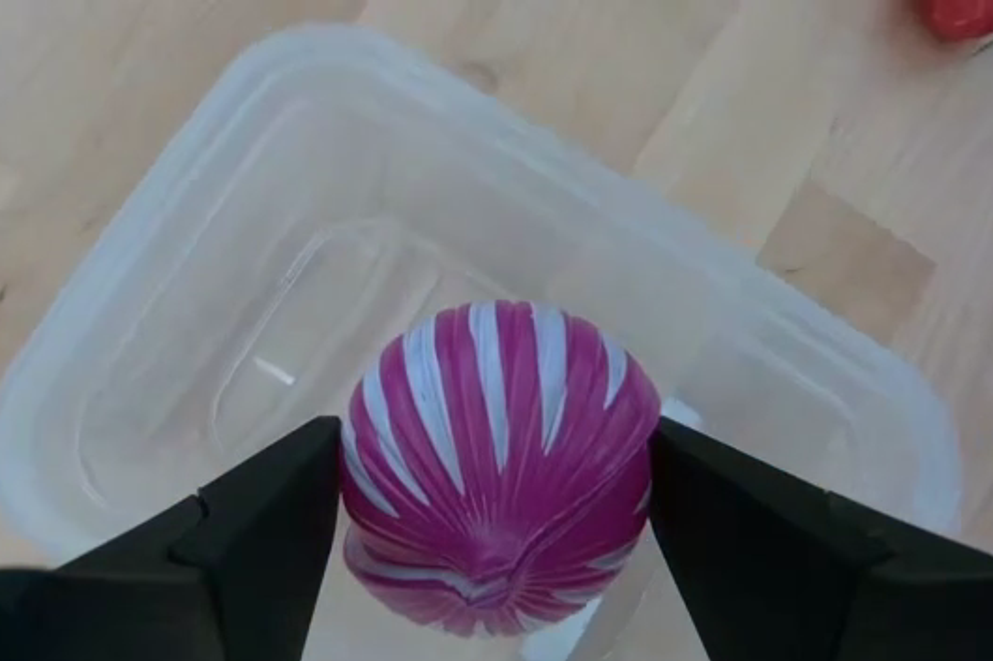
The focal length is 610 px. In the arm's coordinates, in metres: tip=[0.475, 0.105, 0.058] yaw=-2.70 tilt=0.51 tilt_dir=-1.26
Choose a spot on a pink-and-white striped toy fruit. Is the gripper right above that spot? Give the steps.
Pink-and-white striped toy fruit: at (497, 465)
Spot straight below the gripper: (497, 447)
Error right in the picture ≈ -0.003 m
Error up in the picture ≈ -0.002 m
Picture right, in the arm's axes = (cos(yaw), sin(yaw)) = (cos(-2.70), sin(-2.70)) = (-0.904, -0.427)
Picture up, in the arm's axes = (-sin(yaw), cos(yaw)) = (0.427, -0.904)
Move = error right · picture right + error up · picture up = -0.003 · (-0.904, -0.427) + (-0.002) · (0.427, -0.904) = (0.002, 0.003) m
Goal = tip + move = (0.475, 0.105) + (0.002, 0.003) = (0.477, 0.108) m
Length of the move = √(0.002² + 0.003²) = 0.004 m
Lined up (within 0.02 m)? 0.004 < 0.02, so yes
